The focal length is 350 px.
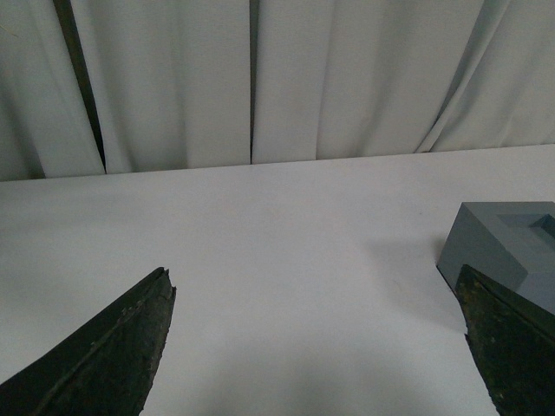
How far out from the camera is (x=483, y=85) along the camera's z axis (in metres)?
0.523

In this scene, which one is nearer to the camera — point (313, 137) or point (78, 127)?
point (78, 127)

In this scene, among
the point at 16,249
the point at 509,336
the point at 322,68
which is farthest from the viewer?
the point at 322,68

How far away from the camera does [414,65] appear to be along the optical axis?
1.591ft

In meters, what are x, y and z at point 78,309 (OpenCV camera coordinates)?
(-0.186, 0.091, 0.322)

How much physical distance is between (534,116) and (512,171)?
0.115 meters

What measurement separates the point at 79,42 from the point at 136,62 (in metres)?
0.064

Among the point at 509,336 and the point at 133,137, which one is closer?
the point at 509,336

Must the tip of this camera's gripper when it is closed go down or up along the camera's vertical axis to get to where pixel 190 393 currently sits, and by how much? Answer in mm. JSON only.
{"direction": "down", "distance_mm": 117}

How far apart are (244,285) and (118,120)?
30.4 cm

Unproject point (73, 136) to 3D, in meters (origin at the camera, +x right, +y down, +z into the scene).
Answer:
(-0.280, -0.105, 0.471)

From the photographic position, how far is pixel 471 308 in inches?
3.56

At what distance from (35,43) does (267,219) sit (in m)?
0.338

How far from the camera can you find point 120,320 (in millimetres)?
74

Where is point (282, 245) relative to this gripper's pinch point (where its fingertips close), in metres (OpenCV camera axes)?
(-0.004, 0.019, 0.297)

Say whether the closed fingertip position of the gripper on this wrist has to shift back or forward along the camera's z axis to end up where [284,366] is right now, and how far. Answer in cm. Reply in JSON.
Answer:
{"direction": "forward", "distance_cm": 17.5}

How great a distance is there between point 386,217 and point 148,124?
1.161 ft

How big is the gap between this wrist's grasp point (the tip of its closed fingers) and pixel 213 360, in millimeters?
214

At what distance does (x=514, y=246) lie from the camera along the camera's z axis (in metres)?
0.274

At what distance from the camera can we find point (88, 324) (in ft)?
0.240

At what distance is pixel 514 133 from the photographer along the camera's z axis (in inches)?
23.77

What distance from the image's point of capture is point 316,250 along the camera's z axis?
39.2 centimetres

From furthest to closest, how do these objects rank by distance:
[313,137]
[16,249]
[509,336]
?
[313,137]
[16,249]
[509,336]

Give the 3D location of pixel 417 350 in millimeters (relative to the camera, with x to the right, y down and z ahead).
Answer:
(118, 115, 288)

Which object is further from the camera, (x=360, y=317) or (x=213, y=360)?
(x=360, y=317)

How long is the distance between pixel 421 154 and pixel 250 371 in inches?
18.98

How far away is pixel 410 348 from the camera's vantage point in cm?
29.0
